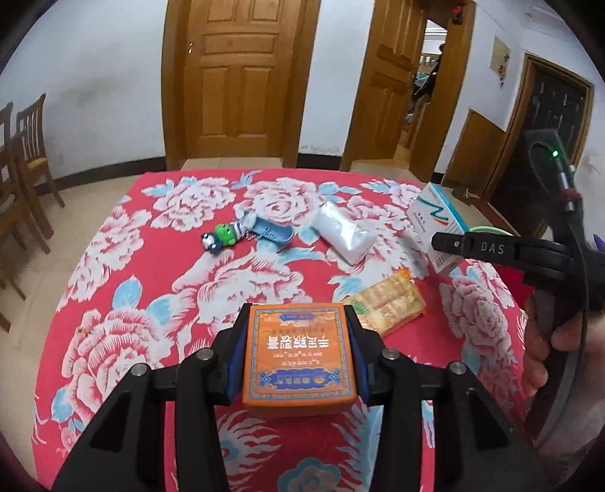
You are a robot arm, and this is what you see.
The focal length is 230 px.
1. How long would the white pouch at 346,236 be if I held it up to a ruler?
about 2.6 in
2. Exceeds 0.7 in in width: the white pouch at 346,236?
yep
3. Give the depth of the counter at 125,265 relative to the camera.
about 7.3 in
4. I need to know which is nearer the camera, the snack pack at 389,307 or the orange box at 298,356.
the orange box
